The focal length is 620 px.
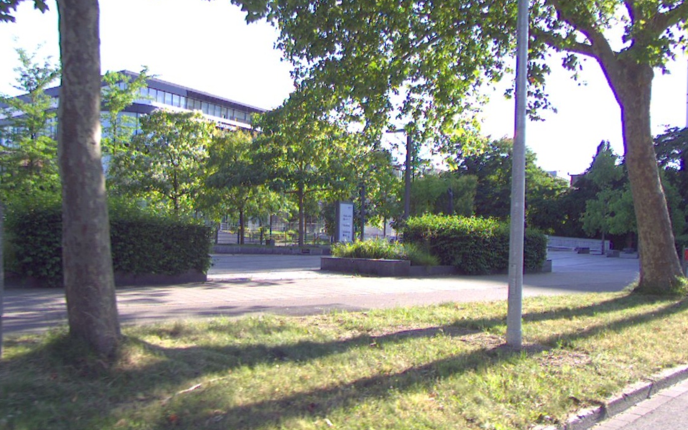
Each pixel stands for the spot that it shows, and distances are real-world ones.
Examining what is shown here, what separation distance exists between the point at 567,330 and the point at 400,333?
2417mm

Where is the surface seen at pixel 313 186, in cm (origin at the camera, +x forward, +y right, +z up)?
(2962, -149, 130)

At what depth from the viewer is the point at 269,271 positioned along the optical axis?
1616 centimetres

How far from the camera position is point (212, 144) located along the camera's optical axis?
3150 centimetres

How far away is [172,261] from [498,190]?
68.2 m

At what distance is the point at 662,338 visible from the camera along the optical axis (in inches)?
339

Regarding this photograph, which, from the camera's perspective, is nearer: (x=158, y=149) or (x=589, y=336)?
(x=589, y=336)

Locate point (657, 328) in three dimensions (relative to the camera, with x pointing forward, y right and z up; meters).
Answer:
(9.35, 4.31, -1.54)

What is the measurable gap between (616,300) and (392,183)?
2982 centimetres

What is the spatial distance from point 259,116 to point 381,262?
1371 cm

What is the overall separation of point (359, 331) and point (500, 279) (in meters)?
10.3

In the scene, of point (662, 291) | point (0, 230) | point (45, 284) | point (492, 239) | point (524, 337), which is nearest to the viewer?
point (0, 230)

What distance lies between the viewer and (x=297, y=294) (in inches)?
447

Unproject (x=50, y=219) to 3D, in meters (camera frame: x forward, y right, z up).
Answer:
(10.90, -5.49, -0.08)

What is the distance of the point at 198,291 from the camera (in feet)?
35.7

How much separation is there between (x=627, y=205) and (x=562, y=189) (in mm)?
34500

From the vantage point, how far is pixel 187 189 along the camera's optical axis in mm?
33720

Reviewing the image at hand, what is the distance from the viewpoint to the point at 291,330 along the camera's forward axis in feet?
23.7

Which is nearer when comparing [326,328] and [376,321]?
[326,328]

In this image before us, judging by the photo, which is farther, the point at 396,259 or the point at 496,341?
the point at 396,259

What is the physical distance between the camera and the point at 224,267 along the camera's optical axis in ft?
54.4

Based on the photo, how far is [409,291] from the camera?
506 inches

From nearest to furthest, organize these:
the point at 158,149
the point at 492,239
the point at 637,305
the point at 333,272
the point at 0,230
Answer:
the point at 0,230, the point at 637,305, the point at 333,272, the point at 492,239, the point at 158,149
